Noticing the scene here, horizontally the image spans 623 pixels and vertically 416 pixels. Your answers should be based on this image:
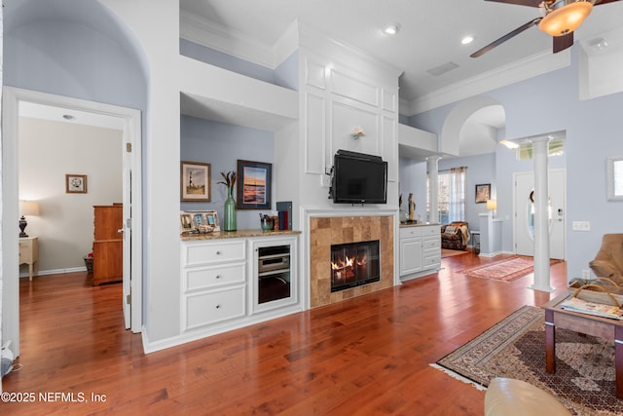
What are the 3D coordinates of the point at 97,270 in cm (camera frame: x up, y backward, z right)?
(-97, -448, -333)

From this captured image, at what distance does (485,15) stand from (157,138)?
382cm

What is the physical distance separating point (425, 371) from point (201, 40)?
13.3 feet

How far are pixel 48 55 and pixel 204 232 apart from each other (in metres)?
2.07

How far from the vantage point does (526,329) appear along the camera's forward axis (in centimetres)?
282

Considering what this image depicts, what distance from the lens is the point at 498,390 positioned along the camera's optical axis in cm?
105

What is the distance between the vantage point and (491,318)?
3154mm

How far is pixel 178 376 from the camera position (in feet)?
6.97

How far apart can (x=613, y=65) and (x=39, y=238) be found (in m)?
9.26

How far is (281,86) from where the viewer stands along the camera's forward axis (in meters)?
3.76

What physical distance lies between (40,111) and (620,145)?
22.5 feet

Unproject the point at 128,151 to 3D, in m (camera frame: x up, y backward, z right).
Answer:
(0.58, -2.93, -1.87)

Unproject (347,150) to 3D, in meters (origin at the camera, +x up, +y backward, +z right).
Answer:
(0.78, -3.92, 0.48)

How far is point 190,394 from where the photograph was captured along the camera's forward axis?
192 cm

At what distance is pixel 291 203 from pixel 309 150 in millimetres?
688

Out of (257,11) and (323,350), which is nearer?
(323,350)

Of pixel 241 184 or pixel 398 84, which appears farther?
pixel 398 84

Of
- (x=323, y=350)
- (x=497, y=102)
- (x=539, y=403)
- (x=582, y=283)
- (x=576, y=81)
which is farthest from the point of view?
(x=497, y=102)

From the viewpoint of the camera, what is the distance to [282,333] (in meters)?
2.83

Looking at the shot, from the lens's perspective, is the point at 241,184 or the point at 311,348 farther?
the point at 241,184

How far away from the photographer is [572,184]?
401cm

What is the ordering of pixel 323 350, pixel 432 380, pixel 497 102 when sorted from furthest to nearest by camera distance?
1. pixel 497 102
2. pixel 323 350
3. pixel 432 380

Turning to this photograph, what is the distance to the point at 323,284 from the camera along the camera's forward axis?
364 centimetres
